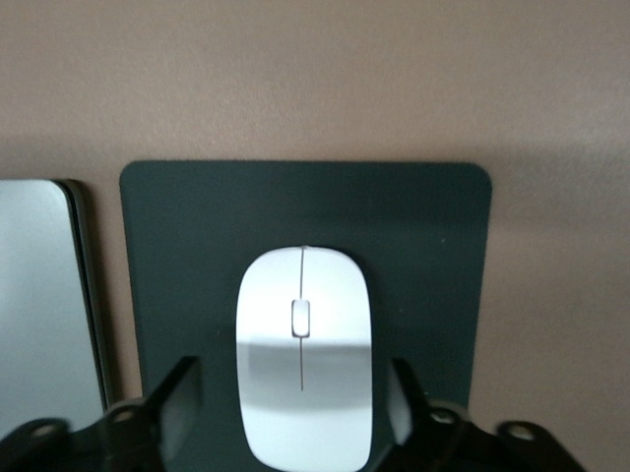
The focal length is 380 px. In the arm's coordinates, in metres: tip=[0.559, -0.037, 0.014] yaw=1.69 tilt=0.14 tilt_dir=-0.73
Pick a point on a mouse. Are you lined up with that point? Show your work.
Mouse: at (302, 354)
Where the gripper would land: (294, 384)
Offset right in the image ≈ 0.004 m
Offset up in the image ≈ 0.016 m
Image right, in the arm's axes = (cos(yaw), sin(yaw)) = (cos(1.69), sin(1.69)) = (-0.119, 0.993)
Image up, in the arm's axes = (-sin(yaw), cos(yaw)) = (-0.993, -0.119)
Move = offset right × image right + offset up × image up = 0.004 × (-0.119, 0.993) + 0.016 × (-0.993, -0.119) = (-0.016, 0.002) m
Target = tip + move = (0.559, -0.037) + (-0.016, 0.002) = (0.543, -0.035) m
Distance to move = √((-0.016)² + 0.002²) = 0.016 m
Lined up (within 0.02 m)? 0.016 < 0.02, so yes
